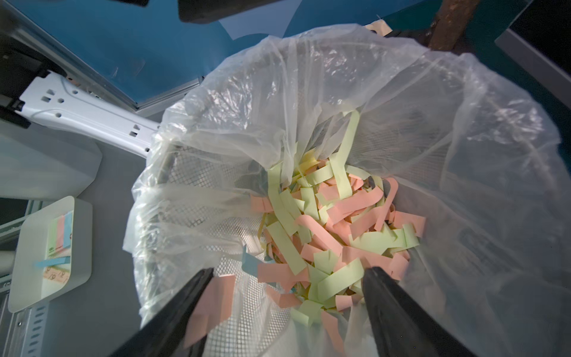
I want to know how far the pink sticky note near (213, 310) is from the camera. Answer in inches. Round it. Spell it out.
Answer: three inches
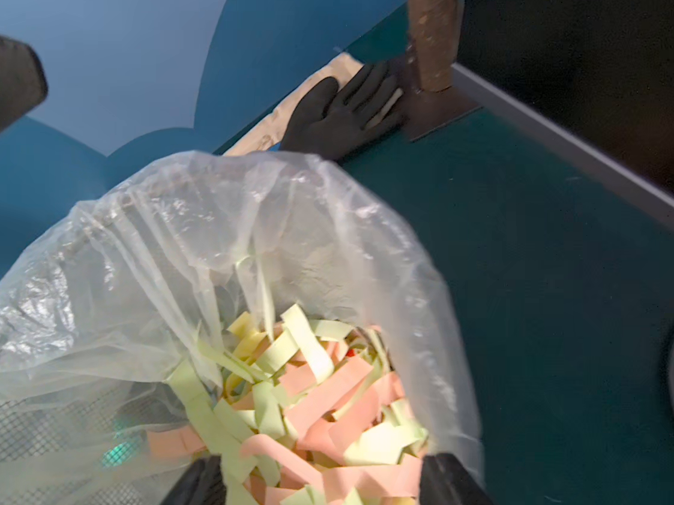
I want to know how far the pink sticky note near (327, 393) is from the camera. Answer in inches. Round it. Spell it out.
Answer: twelve inches
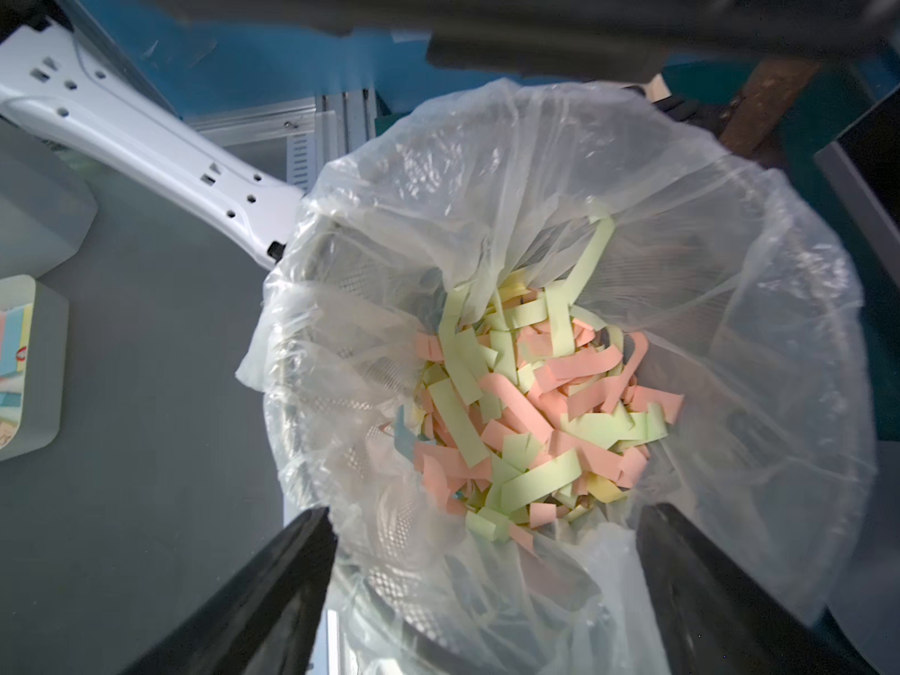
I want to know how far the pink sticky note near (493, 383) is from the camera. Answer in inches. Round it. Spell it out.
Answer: twelve inches
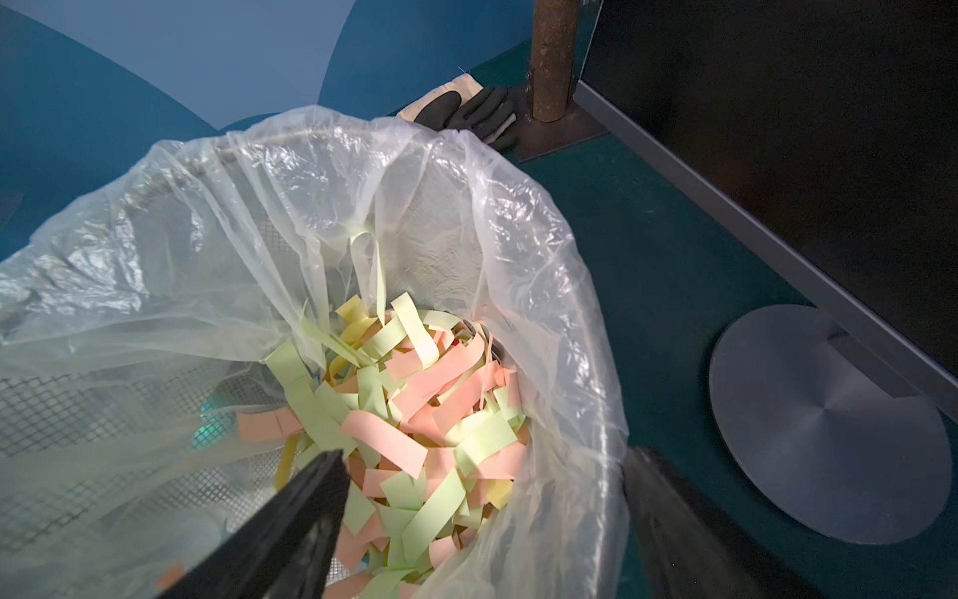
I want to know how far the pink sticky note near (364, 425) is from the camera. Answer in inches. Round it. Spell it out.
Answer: ten inches
